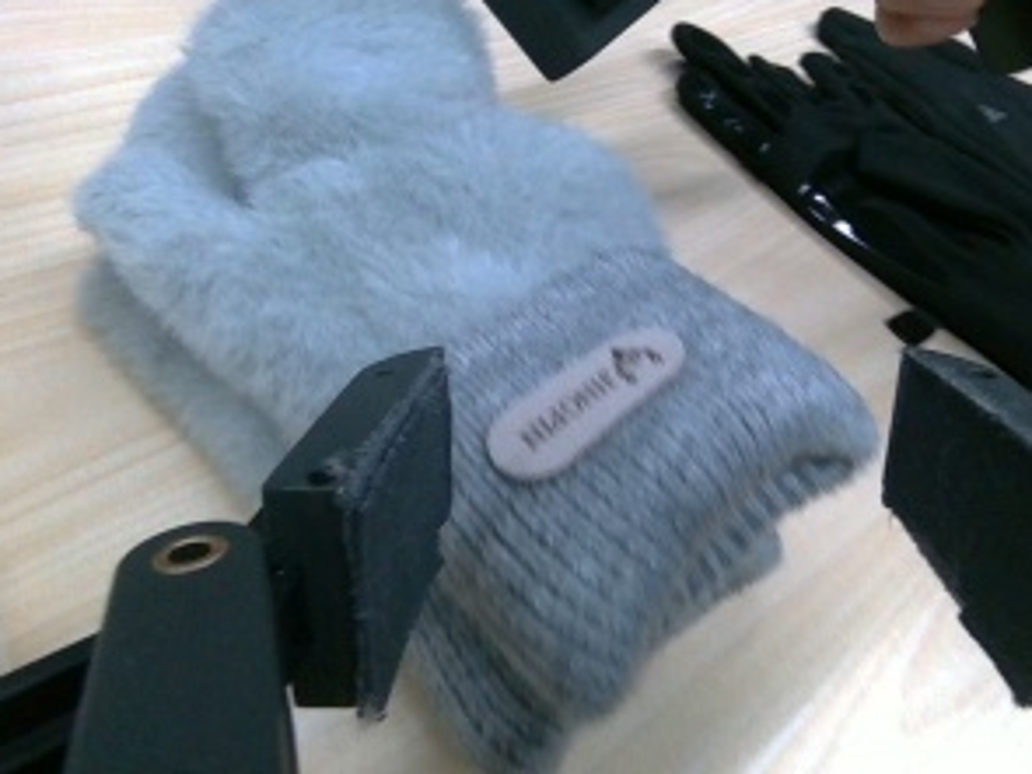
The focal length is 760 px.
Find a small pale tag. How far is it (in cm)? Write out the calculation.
Position in the image: (564, 415)
Endpoints: (496, 467), (673, 335)
Apparent span = sqrt((673 - 496)^2 + (467 - 335)^2) = 221 px
Actual span: about 4.1 cm
Depth = focal length * actual span / apparent span = 760 * 4.1 / 221 = 14.1 cm
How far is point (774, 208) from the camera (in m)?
0.29
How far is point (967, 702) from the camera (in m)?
0.18
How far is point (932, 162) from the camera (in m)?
0.31
